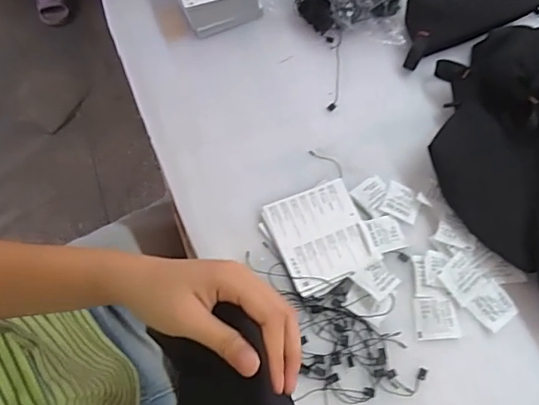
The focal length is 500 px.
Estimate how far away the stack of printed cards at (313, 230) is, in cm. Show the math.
Endpoints: (280, 199), (326, 292)
Real size: about 10.6 cm
Size in pixels = sqrt((326 - 280)^2 + (292 - 199)^2) = 104 px
Depth = focal length * real size / size in pixels = 500 * 10.6 / 104 = 51.0 cm
